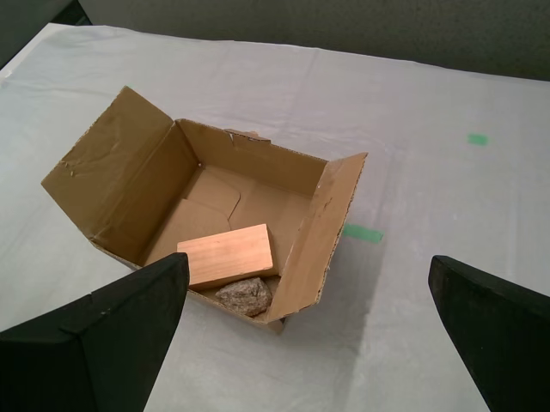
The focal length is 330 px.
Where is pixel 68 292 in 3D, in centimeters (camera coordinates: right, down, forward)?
(-30.0, 11.9, 46.6)

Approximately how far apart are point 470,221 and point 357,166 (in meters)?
0.234

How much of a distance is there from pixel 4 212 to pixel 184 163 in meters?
0.324

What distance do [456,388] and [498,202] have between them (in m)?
0.259

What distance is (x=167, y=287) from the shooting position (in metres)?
0.089

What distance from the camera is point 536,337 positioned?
0.067 metres

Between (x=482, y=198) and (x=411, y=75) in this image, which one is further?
(x=411, y=75)

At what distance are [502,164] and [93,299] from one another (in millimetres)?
572

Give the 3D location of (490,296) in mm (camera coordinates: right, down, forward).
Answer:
(50, 21, 79)

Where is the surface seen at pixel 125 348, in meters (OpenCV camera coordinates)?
(-0.033, 0.030, 0.071)

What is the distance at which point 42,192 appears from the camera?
0.559 metres

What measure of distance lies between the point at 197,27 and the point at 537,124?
2.435 ft

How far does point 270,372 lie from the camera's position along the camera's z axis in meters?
0.391

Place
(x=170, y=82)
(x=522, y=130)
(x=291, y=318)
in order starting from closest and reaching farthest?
(x=291, y=318) → (x=522, y=130) → (x=170, y=82)

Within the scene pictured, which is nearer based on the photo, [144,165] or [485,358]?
[485,358]

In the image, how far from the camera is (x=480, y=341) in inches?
3.26

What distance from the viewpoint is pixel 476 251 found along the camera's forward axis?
0.439 meters

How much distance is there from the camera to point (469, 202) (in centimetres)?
47.2

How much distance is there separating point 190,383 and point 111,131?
0.314 metres

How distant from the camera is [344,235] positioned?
46.4cm

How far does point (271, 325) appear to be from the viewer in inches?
13.75

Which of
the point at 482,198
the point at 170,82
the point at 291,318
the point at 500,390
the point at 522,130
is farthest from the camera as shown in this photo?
the point at 170,82

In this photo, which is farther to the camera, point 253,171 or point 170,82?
point 170,82
